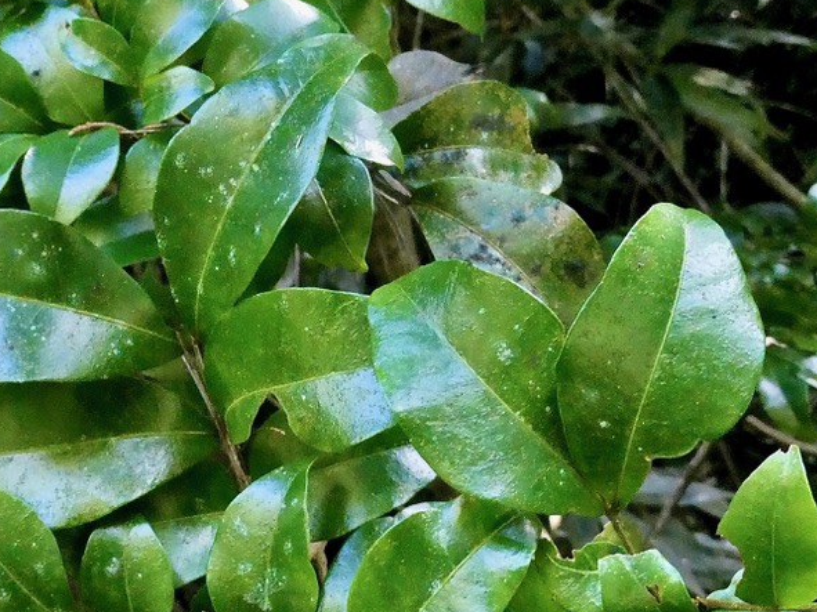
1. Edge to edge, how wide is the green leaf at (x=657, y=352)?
About 4.8 cm.
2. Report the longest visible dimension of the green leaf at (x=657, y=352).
About 7.6 cm.
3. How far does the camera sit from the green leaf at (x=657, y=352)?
About 29.6 cm.
